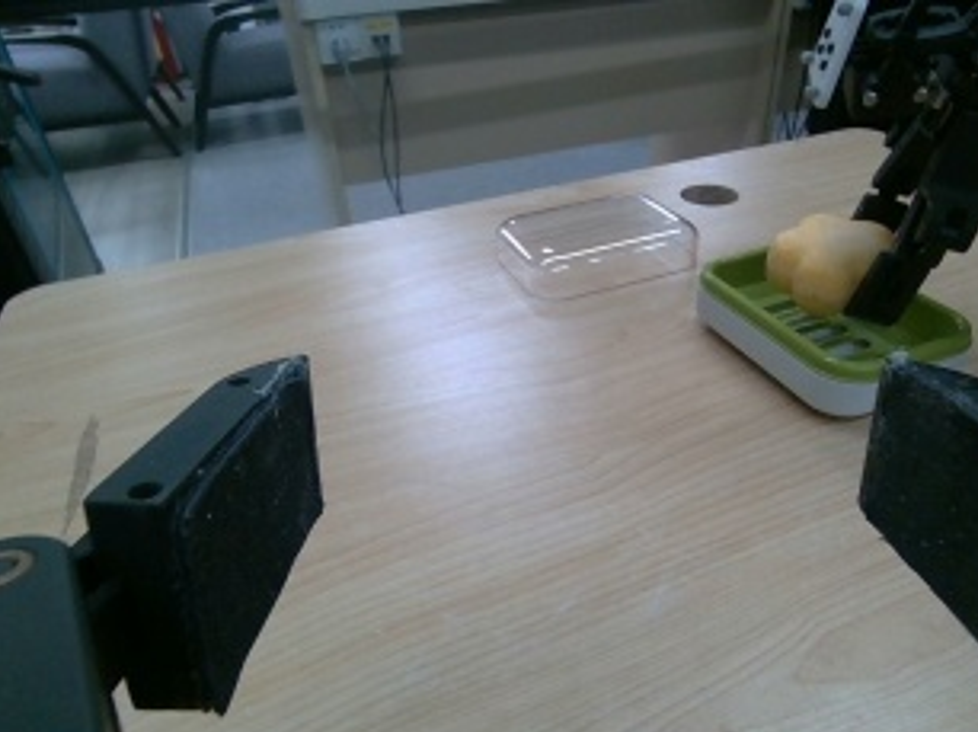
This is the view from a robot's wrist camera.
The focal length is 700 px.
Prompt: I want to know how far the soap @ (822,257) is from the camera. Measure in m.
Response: 0.35 meters

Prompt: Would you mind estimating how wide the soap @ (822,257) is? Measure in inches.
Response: 2 inches

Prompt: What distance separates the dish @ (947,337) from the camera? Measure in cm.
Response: 34 centimeters

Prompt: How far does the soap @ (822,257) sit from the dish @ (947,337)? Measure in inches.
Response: 3 inches

